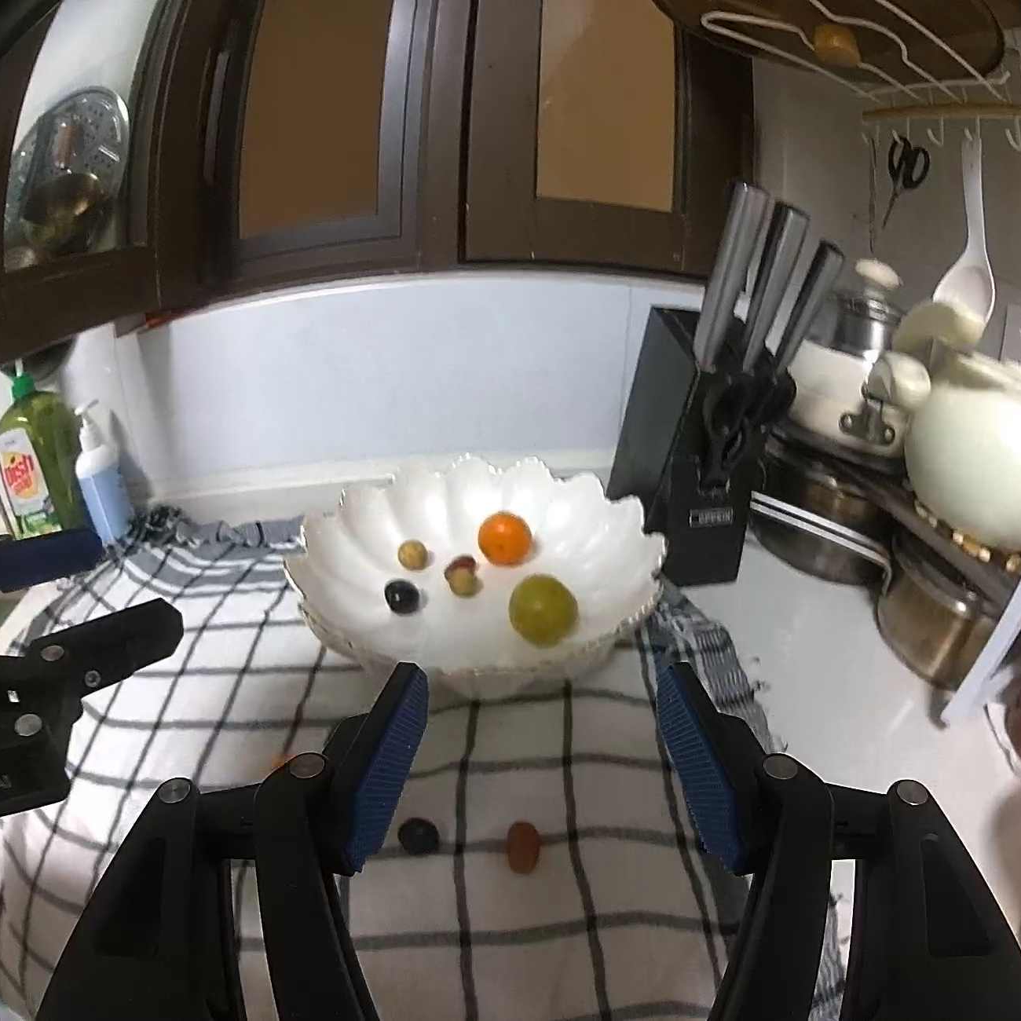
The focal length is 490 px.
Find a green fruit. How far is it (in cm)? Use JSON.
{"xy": [542, 609], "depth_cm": 32.5}
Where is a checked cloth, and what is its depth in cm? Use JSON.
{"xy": [536, 755], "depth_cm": 27.2}
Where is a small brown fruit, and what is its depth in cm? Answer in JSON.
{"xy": [522, 845], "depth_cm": 21.1}
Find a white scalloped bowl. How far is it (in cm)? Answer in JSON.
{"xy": [348, 543], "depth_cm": 39.8}
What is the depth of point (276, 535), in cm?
46.4
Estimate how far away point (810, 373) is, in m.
0.392
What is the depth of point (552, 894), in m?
0.195
